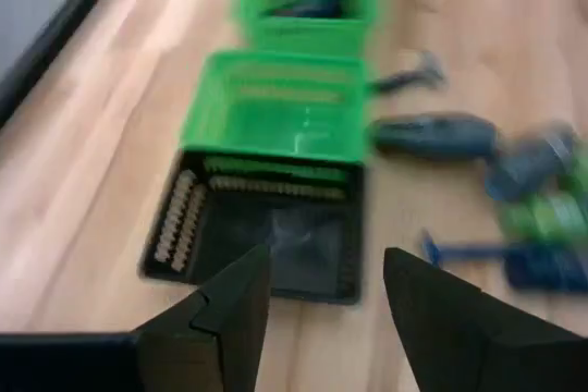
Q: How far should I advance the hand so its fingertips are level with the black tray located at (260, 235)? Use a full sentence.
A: Ignoring sideways offset, the black tray located at (260, 235) is ahead of the fingertips along the gripper's pointing direction by 178 mm.
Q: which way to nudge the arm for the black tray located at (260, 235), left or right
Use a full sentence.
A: To line up with the black tray located at (260, 235), the gripper must shift left.
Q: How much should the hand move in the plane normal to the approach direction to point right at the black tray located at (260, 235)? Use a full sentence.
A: The in-plane displacement from the gripper axis to the black tray located at (260, 235) amounts to 41 mm to the left and 77 mm down.
